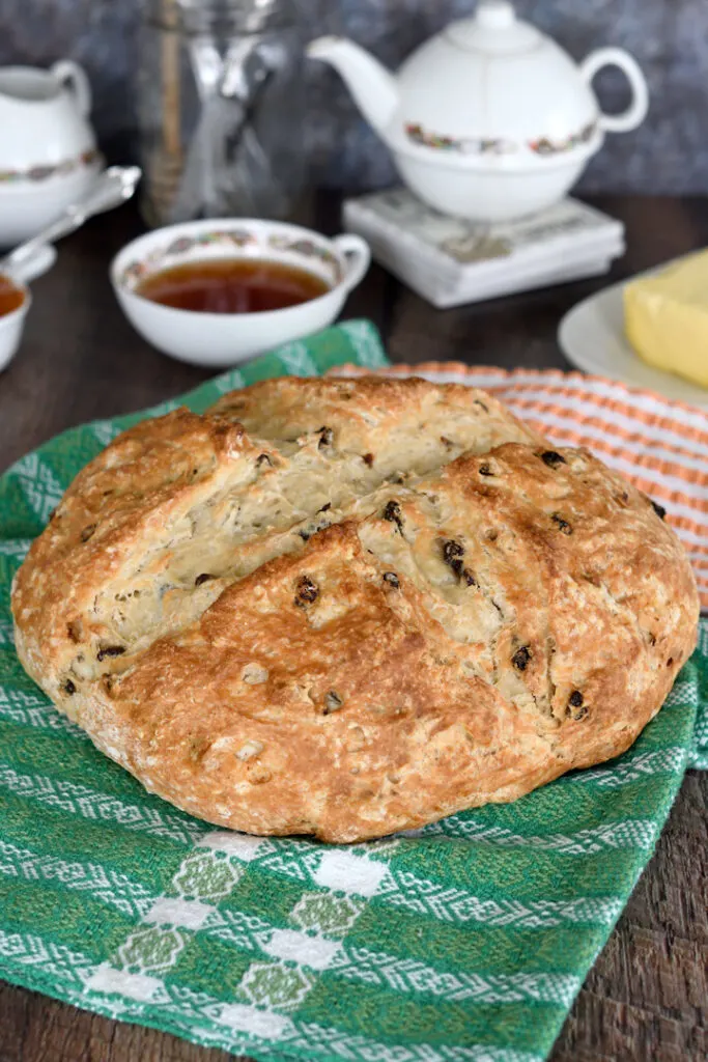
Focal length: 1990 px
The longest side of the white teacup @ <235, 326> is approximately 4 inches.
The estimated length of the golden brown crust is 9 inches.
The overall length of the amber liquid @ <230, 285> works out to 3 inches.
Of the golden brown crust and the amber liquid @ <230, 285>, the lower depth value goes to the golden brown crust.
